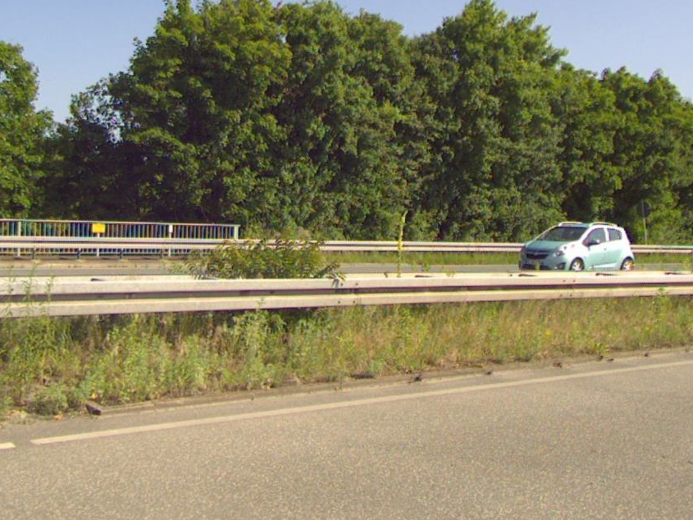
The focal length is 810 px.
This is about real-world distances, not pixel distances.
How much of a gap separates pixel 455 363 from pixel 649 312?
458cm

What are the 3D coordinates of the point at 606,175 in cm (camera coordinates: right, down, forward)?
(1225, -396, 4224)

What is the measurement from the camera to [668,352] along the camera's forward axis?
11326mm

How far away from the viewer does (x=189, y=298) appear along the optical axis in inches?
315

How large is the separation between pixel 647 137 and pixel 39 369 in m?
42.2

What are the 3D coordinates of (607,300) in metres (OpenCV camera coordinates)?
(3.60, 0.54, 12.47)

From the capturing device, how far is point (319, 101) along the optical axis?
29.6 meters

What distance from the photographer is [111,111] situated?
3183 cm

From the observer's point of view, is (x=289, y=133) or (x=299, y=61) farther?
(x=289, y=133)

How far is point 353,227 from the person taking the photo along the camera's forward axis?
33.0 metres

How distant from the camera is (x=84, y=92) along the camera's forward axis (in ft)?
105

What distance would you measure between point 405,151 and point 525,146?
5756 mm

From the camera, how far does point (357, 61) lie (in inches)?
1245

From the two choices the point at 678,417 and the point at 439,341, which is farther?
the point at 439,341

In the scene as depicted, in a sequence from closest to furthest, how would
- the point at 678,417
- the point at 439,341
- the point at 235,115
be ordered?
the point at 678,417 < the point at 439,341 < the point at 235,115

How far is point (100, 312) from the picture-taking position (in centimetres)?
731

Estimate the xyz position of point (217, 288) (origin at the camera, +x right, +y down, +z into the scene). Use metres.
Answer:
(-1.32, 0.28, 8.17)

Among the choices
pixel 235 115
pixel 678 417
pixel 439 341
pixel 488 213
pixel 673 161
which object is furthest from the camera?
pixel 673 161

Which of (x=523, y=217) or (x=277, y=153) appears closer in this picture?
(x=277, y=153)

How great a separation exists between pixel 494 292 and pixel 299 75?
66.6ft

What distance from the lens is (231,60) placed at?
90.0 ft

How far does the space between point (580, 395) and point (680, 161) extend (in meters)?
40.0

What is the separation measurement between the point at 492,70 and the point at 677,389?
92.8 feet
